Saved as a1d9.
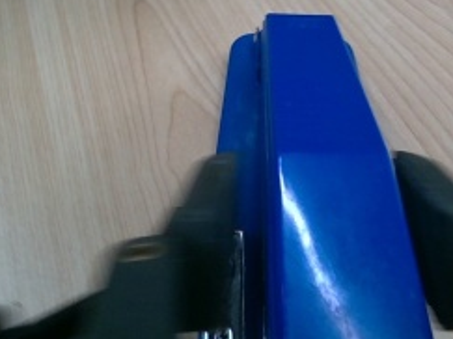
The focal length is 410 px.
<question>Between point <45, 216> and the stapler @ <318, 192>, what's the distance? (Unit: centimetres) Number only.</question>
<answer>9.8</answer>
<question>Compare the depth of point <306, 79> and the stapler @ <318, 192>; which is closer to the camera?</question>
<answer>stapler @ <318, 192></answer>
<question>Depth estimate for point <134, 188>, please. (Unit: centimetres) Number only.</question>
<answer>13.9</answer>
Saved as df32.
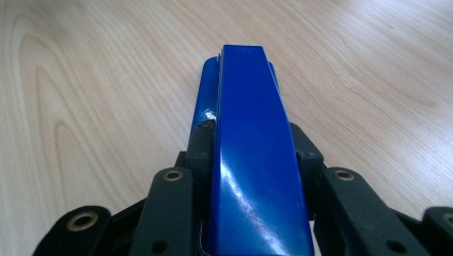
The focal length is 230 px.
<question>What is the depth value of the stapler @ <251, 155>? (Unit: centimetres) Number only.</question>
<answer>7.3</answer>
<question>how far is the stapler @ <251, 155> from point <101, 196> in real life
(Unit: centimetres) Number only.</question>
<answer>8.5</answer>
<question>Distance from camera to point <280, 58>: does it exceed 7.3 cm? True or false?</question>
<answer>True</answer>
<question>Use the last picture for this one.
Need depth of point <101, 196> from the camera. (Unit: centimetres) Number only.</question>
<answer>11.4</answer>
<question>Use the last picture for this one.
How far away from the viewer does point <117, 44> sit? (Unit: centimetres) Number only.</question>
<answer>17.3</answer>
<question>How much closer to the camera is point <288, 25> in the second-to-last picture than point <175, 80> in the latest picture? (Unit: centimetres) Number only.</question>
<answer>4.0</answer>
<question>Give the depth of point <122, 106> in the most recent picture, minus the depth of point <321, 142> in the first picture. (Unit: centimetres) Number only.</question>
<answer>6.5</answer>
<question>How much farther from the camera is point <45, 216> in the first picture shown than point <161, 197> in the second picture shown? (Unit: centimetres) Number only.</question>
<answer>7.5</answer>
